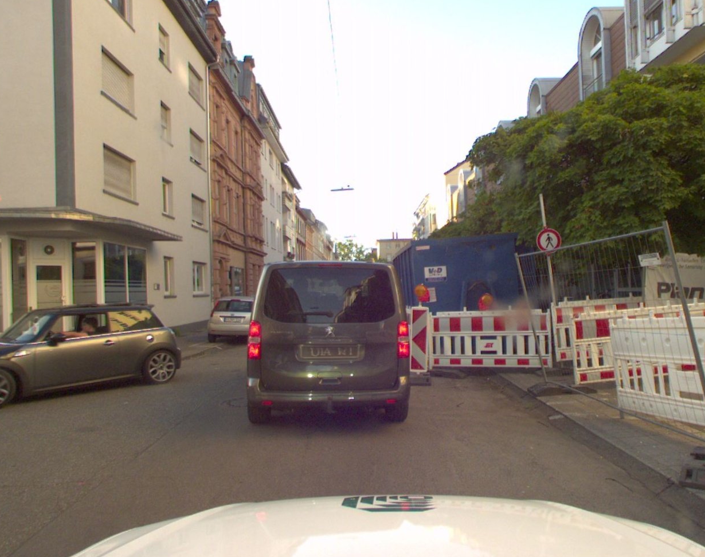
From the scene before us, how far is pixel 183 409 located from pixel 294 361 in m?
2.19

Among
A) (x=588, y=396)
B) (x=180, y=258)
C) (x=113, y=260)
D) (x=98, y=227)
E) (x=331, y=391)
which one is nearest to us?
(x=331, y=391)

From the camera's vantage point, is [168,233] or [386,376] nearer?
[386,376]

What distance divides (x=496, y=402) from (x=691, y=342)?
3337 millimetres

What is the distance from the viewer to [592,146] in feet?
30.8

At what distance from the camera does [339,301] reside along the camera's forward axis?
6034 mm

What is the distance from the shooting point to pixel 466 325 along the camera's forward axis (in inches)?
389

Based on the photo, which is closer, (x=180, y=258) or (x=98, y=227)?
(x=98, y=227)

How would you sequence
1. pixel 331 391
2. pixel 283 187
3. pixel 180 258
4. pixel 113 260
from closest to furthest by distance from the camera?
pixel 331 391
pixel 113 260
pixel 180 258
pixel 283 187

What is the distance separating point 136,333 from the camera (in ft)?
30.9

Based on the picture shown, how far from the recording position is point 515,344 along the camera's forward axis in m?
11.3

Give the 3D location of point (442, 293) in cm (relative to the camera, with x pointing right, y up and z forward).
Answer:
(186, -29, 1128)

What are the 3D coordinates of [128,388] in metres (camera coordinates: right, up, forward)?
(-3.69, -1.79, 9.39)

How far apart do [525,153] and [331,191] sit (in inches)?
889

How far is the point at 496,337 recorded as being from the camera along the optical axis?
37.3 ft

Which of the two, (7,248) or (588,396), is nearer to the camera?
(588,396)

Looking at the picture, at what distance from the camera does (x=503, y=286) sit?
11356mm

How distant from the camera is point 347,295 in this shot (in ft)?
19.7

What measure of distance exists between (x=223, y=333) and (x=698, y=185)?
1332 cm

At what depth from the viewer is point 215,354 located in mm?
14870

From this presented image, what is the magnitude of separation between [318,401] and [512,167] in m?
7.16

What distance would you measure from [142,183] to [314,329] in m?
14.5

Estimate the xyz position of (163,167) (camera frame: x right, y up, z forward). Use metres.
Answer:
(-6.71, 3.91, 20.30)
